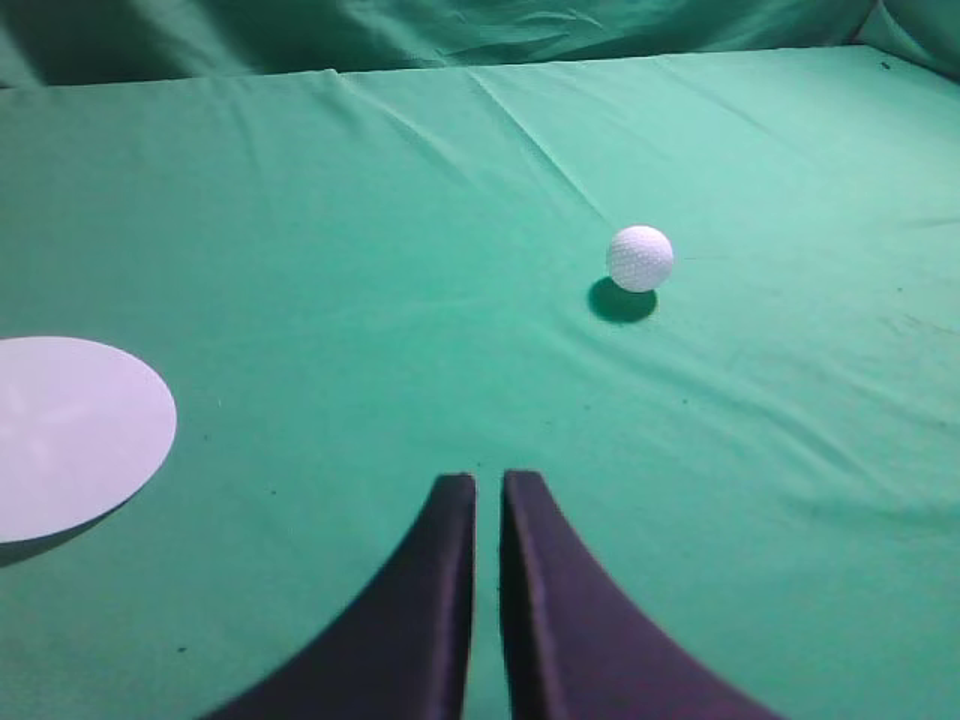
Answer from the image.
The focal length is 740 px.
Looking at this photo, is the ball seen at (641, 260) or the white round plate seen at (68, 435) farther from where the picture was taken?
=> ball
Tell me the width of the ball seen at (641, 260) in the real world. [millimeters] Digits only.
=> 39
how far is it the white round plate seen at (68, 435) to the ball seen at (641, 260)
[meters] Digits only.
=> 0.304
